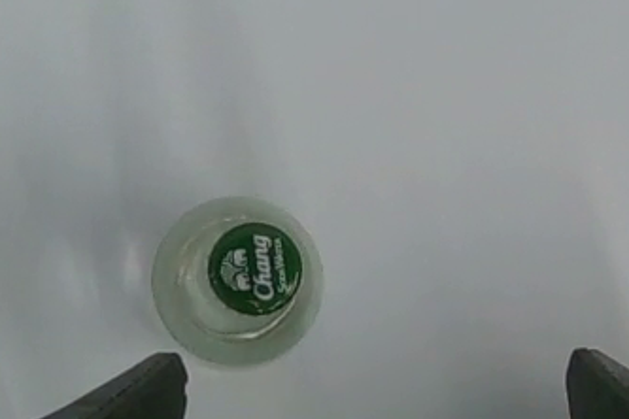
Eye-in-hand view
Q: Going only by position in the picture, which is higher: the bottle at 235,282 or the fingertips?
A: In the picture, the bottle at 235,282 appears higher than the fingertips.
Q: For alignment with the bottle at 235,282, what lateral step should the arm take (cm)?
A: About 4.0 centimeters to the left, I think.
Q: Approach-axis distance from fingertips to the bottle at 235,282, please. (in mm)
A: I'd say 50 millimeters.
